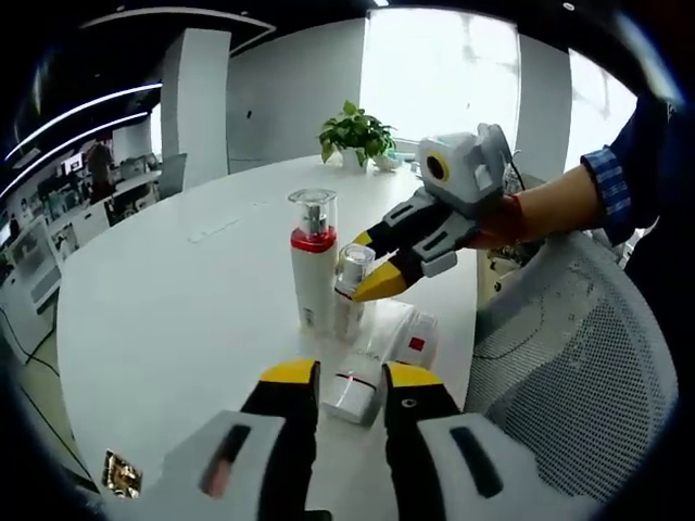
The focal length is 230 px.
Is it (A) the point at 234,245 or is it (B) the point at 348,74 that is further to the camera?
(B) the point at 348,74

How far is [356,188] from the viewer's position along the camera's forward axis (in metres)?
0.843

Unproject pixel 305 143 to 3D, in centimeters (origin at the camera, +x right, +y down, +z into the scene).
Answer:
(-62.1, -159.4, 278.8)

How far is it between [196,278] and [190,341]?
14.4cm

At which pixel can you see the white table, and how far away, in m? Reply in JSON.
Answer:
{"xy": [175, 315], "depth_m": 0.262}

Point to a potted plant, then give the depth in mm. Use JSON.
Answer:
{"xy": [361, 137], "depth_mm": 996}

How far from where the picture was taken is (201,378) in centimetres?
19.3

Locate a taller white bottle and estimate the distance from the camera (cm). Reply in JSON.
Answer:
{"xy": [314, 261], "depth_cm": 20.8}

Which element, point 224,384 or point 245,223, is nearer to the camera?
point 224,384

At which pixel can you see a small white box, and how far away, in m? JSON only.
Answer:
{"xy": [354, 395], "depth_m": 0.176}

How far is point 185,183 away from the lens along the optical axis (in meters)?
2.171

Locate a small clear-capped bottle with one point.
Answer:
(352, 284)

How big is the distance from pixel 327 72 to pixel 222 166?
6.193 feet

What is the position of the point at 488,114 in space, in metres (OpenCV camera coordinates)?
(1.447, -1.553, 1.737)

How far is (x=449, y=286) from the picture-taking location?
361mm

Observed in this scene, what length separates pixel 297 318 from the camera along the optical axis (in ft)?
0.944

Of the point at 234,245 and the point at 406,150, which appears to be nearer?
the point at 234,245

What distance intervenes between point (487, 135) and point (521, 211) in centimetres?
9.8

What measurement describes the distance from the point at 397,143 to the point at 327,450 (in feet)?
8.964

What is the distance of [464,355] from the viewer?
0.244 metres

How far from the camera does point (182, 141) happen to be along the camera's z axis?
1903mm

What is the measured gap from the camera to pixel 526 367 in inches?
6.94

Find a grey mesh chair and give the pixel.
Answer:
[576,359]
